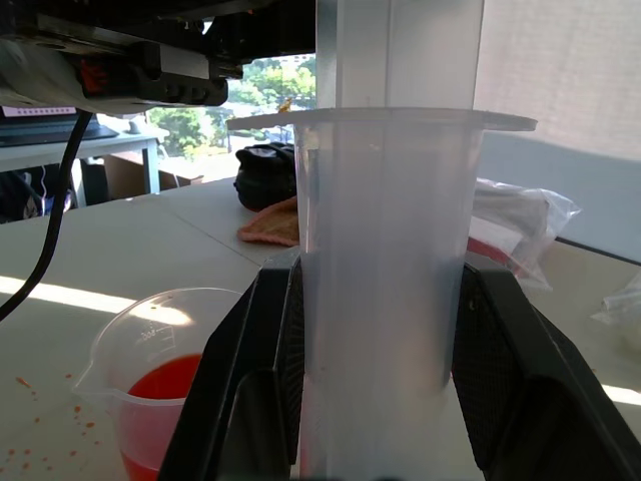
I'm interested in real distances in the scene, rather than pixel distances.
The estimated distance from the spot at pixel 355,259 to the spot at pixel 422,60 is 1.5 inches.
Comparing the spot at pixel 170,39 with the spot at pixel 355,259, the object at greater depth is the spot at pixel 170,39.
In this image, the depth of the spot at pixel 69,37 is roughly 3.6 inches.
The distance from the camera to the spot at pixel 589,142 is 26.8 inches.
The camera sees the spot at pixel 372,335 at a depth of 3.1 inches.
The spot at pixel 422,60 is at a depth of 2.8 inches.
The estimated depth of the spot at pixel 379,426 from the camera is 3.4 inches.
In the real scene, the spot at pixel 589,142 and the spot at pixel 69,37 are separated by 31.7 inches, point to point.
